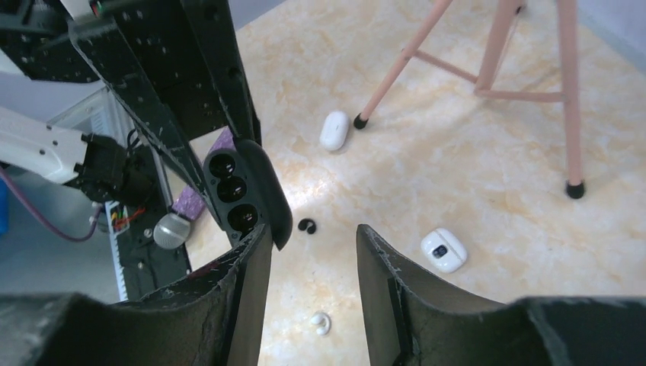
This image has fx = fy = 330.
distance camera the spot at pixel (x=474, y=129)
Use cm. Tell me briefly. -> The spot at pixel (x=474, y=129) sits about 47.8 cm away.
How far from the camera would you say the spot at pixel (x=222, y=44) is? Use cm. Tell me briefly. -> Estimated at 17.4 cm.
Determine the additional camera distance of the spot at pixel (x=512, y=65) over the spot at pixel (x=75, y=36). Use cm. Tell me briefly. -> 35.0 cm, approximately.
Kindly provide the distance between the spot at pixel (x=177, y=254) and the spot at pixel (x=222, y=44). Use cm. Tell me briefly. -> Around 44.3 cm, point to point.
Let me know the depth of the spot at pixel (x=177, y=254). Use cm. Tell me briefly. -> Its depth is about 53.2 cm.
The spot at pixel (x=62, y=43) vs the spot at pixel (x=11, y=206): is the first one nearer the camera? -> yep
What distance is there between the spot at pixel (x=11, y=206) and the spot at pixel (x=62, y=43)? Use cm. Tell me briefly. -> Approximately 64.8 cm.
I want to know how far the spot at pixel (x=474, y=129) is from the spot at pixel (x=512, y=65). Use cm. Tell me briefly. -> It's about 12.3 cm.
